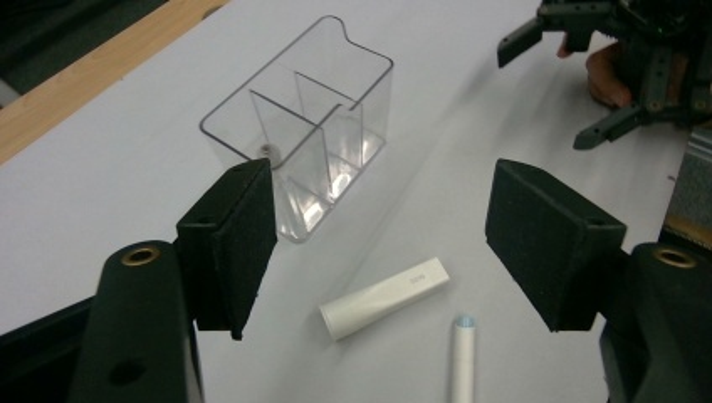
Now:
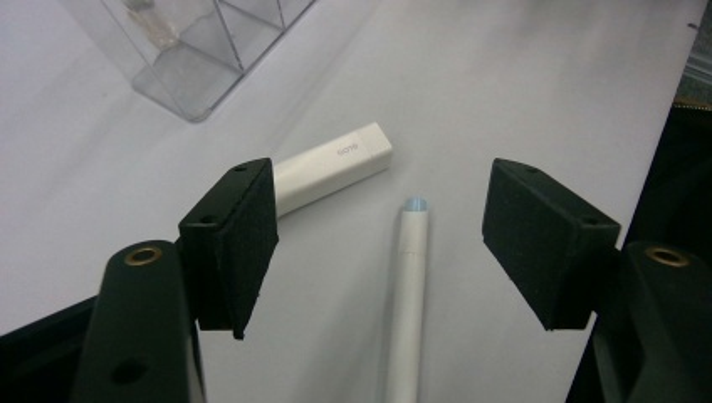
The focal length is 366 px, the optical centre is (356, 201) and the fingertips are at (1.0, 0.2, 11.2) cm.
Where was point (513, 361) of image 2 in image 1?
out of view
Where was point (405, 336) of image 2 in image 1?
out of view
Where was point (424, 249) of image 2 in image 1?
[472, 357]
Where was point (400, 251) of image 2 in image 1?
[454, 358]
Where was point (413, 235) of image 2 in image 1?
[464, 346]
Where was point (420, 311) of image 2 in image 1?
out of view
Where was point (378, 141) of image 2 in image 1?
[439, 273]
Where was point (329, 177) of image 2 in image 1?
[404, 300]
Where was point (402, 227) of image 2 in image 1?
[455, 339]
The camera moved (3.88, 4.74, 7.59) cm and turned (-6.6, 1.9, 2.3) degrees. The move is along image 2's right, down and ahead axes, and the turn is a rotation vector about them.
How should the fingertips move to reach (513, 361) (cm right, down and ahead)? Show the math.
In image 1: out of view, so can't triangulate
Depth: about 15.8 cm
Right of the camera = (x - centre x) * depth / focal length = (513 - 356) * 15.8 / 366 = 6.8 cm
Down from the camera = (y - centre y) * depth / focal length = (361 - 201) * 15.8 / 366 = 6.9 cm
From the fingertips = (right, down, depth) - fingertips = (6.8, 6.9, 15.8) - (1.0, 0.2, 11.2) = (5.8, 6.7, 4.6) cm
Between the fingers? no
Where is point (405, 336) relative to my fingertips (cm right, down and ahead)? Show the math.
In image 1: out of view, so can't triangulate
Depth: about 15.4 cm
Right of the camera = (x - centre x) * depth / focal length = (405 - 356) * 15.4 / 366 = 2.1 cm
Down from the camera = (y - centre y) * depth / focal length = (336 - 201) * 15.4 / 366 = 5.7 cm
From the fingertips = (right, down, depth) - fingertips = (2.1, 5.7, 15.4) - (1.0, 0.2, 11.2) = (1.1, 5.5, 4.2) cm
Between the fingers? no
